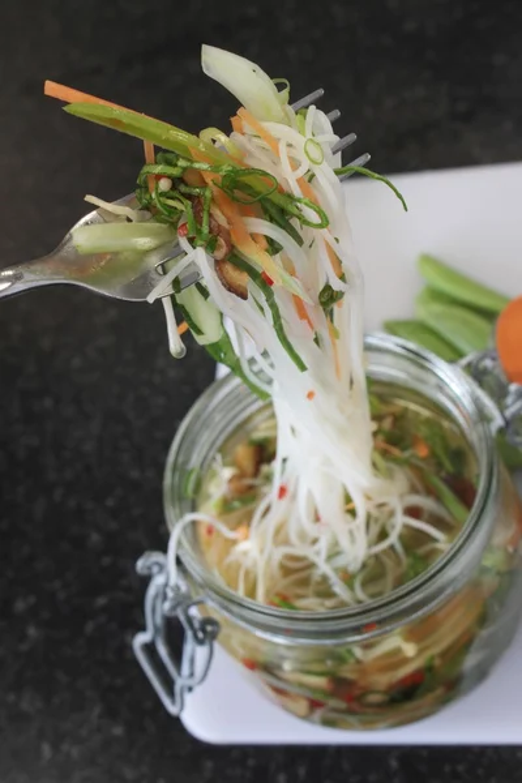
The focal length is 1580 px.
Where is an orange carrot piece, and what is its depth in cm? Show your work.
Position in the image: (75, 95)
Opposite edges: (43, 88), (138, 112)
Size in pixels = √((138 − 43)² + (112 − 88)²) = 98 px
True size ≈ 2.5 cm
Distance = focal length × true size ÷ size in pixels = 1580 × 2.5 ÷ 98 = 40.3 cm
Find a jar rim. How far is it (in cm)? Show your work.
Position in the image: (411, 589)
Opposite edges: (221, 610), (497, 414)
Size in pixels = √((497 − 221)² + (610 − 414)²) = 339 px
True size ≈ 9.7 cm
Distance = focal length × true size ÷ size in pixels = 1580 × 9.7 ÷ 339 = 45.2 cm
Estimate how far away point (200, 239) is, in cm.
39.0
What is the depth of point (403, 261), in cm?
60.6
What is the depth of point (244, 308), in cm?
41.9
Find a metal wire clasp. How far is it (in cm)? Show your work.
Position in the image: (157, 637)
Opposite edges: (159, 552), (179, 714)
Size in pixels = √((179 − 159)² + (714 − 552)²) = 163 px
True size ≈ 5.3 cm
Distance = focal length × true size ÷ size in pixels = 1580 × 5.3 ÷ 163 = 51.4 cm
